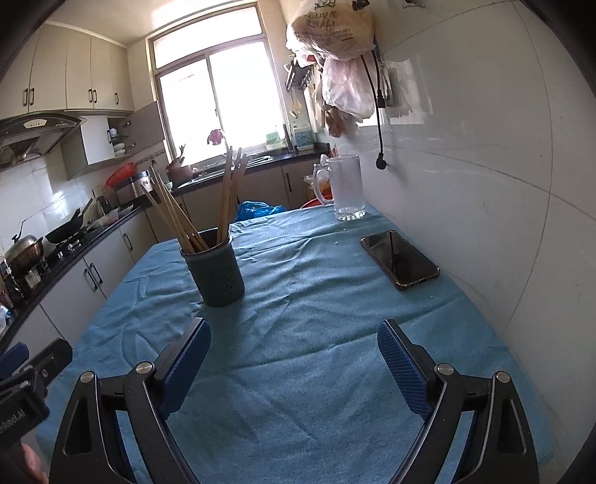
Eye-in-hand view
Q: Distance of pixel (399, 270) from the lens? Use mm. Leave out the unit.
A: 326
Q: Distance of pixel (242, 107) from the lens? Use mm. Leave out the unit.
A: 1718
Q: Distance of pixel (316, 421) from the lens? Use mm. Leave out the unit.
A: 168
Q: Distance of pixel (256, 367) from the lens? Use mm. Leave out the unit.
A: 235
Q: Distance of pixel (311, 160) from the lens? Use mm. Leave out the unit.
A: 1423
